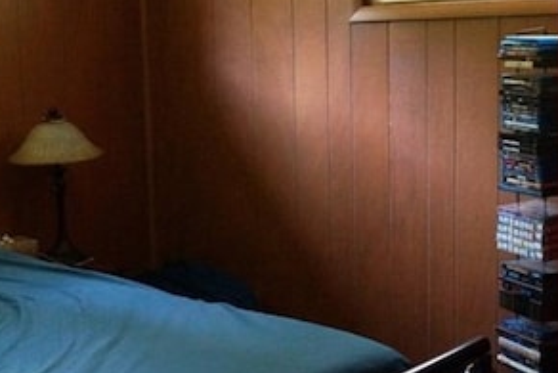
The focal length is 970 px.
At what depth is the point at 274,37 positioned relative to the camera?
365 cm

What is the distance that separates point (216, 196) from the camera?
3.97 m

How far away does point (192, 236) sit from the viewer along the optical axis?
161 inches

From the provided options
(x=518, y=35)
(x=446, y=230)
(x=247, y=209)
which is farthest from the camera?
(x=247, y=209)

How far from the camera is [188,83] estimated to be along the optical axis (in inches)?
158

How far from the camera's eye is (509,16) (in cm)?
297

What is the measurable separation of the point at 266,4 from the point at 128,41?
757 mm

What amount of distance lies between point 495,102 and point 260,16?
107cm

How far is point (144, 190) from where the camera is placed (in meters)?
4.23

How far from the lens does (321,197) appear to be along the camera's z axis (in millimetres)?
3588

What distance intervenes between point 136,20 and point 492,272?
1.93 meters

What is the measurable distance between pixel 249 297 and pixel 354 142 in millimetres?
714

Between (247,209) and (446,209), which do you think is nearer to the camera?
(446,209)

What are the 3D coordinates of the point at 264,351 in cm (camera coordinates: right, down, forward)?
(-3, 38, 227)

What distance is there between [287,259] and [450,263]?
0.75 m

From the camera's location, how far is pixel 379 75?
333 centimetres

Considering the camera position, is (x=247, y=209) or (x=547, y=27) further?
(x=247, y=209)

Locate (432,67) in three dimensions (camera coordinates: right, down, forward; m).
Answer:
(0.50, -0.39, 3.17)

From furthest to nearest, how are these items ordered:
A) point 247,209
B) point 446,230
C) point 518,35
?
1. point 247,209
2. point 446,230
3. point 518,35

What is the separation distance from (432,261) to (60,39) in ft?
5.73

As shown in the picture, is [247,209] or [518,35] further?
[247,209]

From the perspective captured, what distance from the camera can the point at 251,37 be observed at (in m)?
3.74

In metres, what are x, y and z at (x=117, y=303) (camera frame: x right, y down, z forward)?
(-0.45, 0.32, 2.70)
